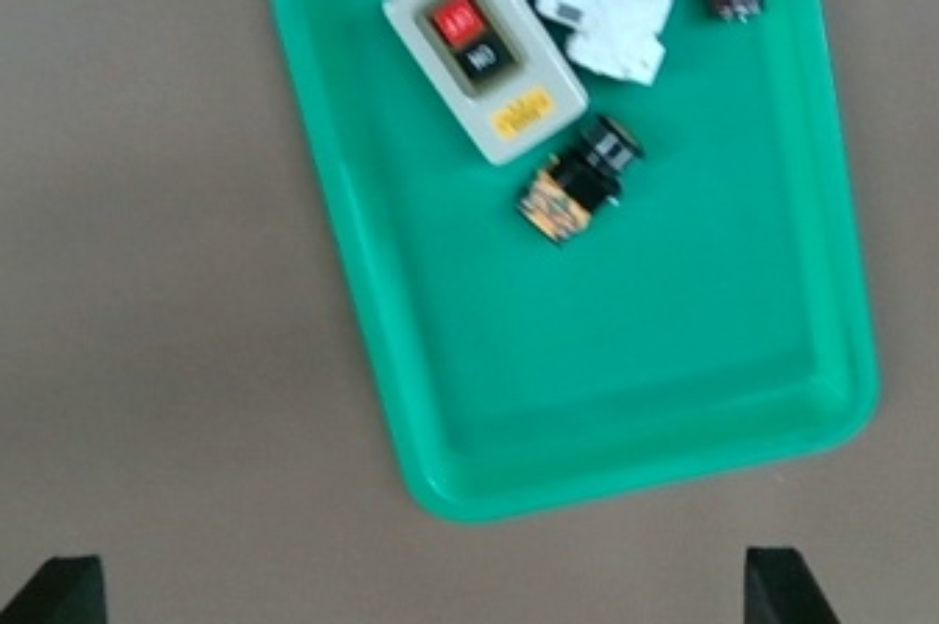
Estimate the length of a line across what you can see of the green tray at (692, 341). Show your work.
Physical size ≈ 26.5 cm
Edges: (336, 236), (840, 128)
Size in pixels = √((840 - 336)² + (236 - 128)²) = 515 px
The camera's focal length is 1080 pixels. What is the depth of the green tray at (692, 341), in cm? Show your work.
Distance = focal length · physical size / size in pixels = 1080 · 26.5 / 515 = 55.6 cm
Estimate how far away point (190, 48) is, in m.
0.56
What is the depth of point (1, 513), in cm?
62.5
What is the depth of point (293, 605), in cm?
64.2
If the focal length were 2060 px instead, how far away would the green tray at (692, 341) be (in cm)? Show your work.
Distance = focal length · physical size / size in pixels = 2060 · 26.5 / 515 = 106.0 cm
